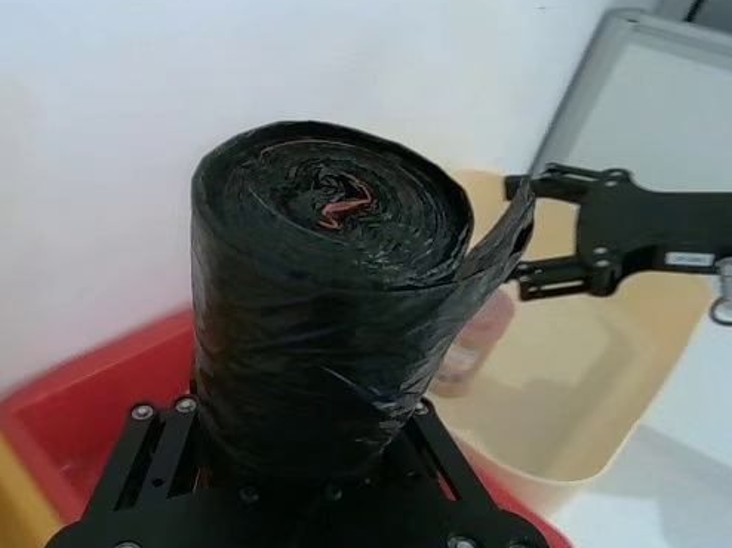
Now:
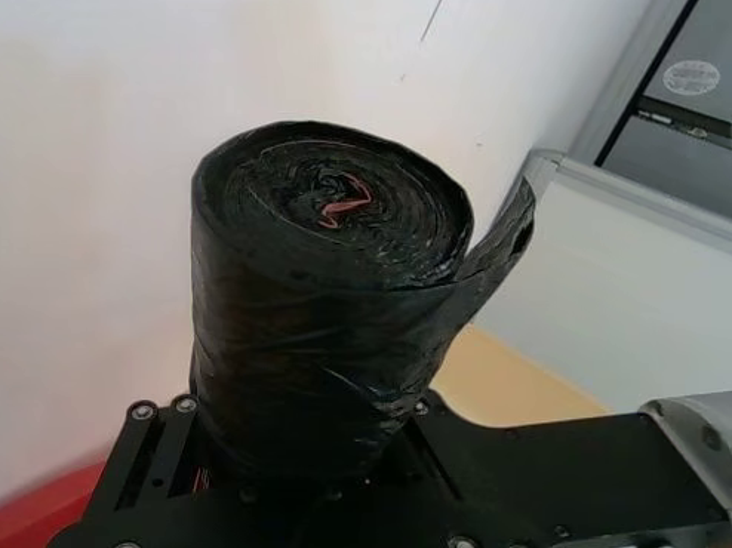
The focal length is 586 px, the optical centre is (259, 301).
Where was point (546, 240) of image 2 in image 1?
[623, 108]
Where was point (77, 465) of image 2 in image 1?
[191, 312]
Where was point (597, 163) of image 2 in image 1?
[689, 19]
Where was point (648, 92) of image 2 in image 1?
out of view
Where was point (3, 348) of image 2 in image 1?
[132, 204]
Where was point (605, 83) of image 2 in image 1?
out of view
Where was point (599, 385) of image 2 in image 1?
hidden
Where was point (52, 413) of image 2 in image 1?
[170, 263]
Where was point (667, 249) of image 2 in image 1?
out of view
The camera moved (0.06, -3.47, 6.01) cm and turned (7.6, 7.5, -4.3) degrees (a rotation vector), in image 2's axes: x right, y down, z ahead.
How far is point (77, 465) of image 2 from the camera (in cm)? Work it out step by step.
In image 1: (191, 312)
Lens distortion: small
Without the rotation = (191, 312) rotated by (-7.6, -7.5, 4.3) degrees = (107, 383)
Shift in y = 383 - 465 = -82 px
Pixels from centre = 383 - 301 = 82 px
Depth = (focal length * move down - pixels from centre * move ahead) / shift = (586 * (-3.47) - 82 * 6.01) / (-82) = (-2033.42 - 492.82) / (-82) = -2526.24 / (-82) = 30.8 cm
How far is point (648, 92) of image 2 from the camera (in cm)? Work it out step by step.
In image 1: out of view, so can't triangulate
Depth by eye ~ 100.6 cm
